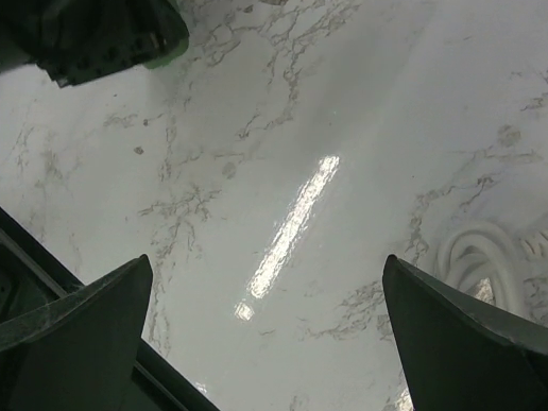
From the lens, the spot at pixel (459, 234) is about 0.239 m away.
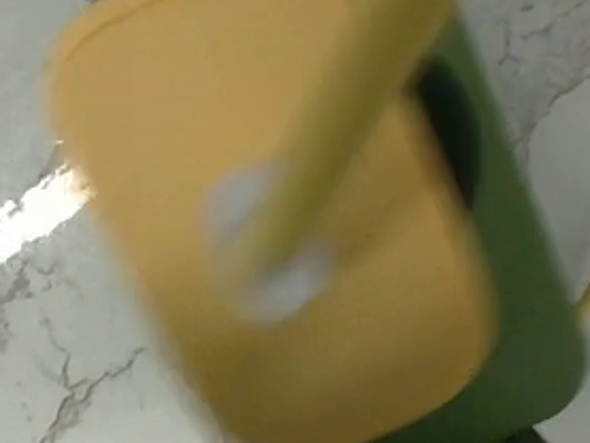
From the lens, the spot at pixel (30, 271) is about 0.155 m away.
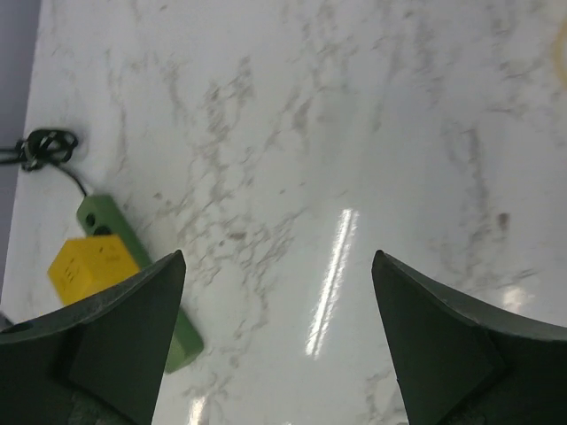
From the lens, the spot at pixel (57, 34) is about 0.529 m away.
